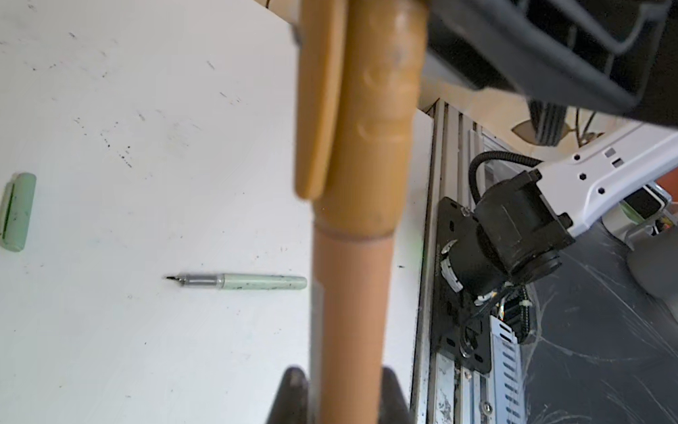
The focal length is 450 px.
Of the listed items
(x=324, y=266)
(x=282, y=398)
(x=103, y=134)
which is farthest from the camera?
(x=103, y=134)

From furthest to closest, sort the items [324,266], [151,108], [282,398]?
[151,108] → [282,398] → [324,266]

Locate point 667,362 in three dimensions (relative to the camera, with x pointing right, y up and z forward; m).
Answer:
(0.457, -0.190, 0.668)

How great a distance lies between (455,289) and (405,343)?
0.293 ft

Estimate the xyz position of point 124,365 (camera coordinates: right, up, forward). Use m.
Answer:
(-0.150, -0.097, 0.335)

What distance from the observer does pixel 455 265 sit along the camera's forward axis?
510mm

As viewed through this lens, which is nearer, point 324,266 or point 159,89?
point 324,266

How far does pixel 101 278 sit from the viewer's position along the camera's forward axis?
0.353 metres

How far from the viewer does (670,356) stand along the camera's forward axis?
681 millimetres

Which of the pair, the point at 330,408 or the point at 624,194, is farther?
the point at 624,194

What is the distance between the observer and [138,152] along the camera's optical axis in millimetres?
417

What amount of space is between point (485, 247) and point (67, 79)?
44.2cm

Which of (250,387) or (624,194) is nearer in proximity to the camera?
(250,387)

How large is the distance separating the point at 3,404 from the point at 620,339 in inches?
26.71

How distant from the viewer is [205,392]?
353 millimetres

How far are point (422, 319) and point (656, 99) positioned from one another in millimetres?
425

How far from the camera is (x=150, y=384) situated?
33.7 cm

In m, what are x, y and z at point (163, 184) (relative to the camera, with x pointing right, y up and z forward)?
(-0.160, 0.025, 0.414)

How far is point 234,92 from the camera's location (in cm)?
51.5

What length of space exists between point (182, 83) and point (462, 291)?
1.225 ft

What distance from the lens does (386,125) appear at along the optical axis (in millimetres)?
51

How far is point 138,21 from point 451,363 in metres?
0.486

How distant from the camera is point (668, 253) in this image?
0.704m
